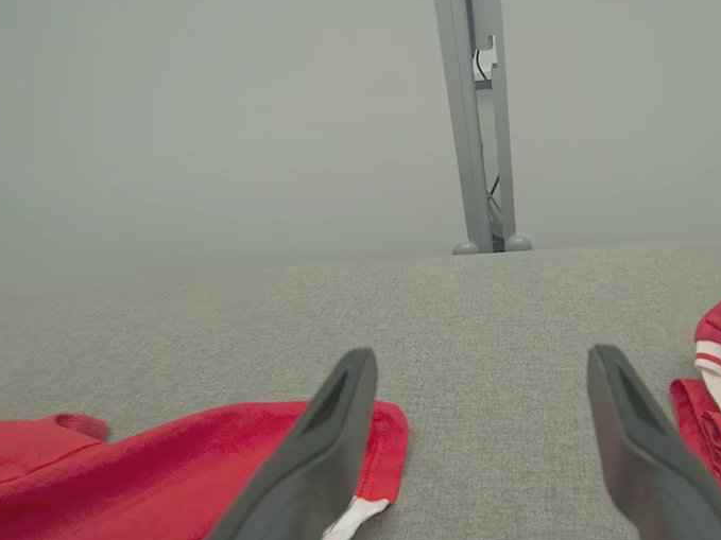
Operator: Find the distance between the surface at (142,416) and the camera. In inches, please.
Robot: 13 in.
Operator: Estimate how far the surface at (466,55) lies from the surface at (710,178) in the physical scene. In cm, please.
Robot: 35 cm.
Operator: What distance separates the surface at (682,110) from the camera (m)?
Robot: 0.60 m.
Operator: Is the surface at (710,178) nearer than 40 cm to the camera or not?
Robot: Nope.
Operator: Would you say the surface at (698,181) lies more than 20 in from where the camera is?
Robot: Yep.
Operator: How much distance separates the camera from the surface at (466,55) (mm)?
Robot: 646 mm.
